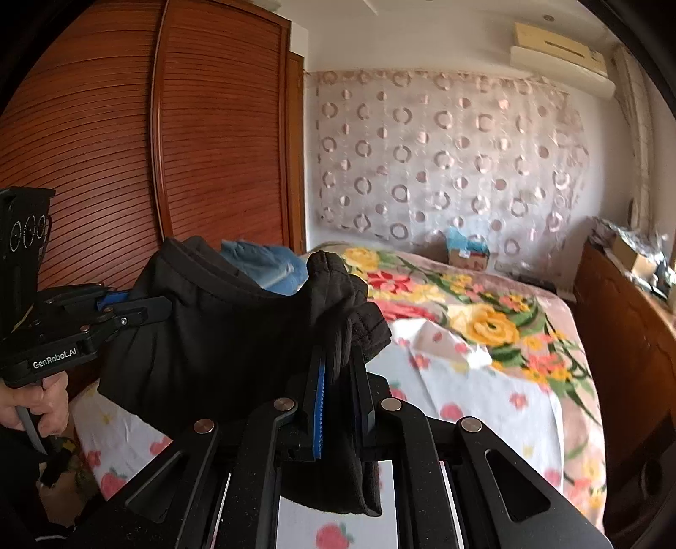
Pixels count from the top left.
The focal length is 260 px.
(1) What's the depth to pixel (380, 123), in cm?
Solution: Depth: 171.6 cm.
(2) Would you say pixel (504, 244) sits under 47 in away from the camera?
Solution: no
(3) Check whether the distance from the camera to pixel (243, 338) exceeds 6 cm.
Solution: yes
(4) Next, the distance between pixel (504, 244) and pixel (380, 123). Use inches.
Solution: The distance is about 50.3 in.
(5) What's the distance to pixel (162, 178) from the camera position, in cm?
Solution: It's about 69.8 cm away.
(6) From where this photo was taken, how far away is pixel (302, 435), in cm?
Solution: Pixel (302, 435) sits about 6.7 cm away.
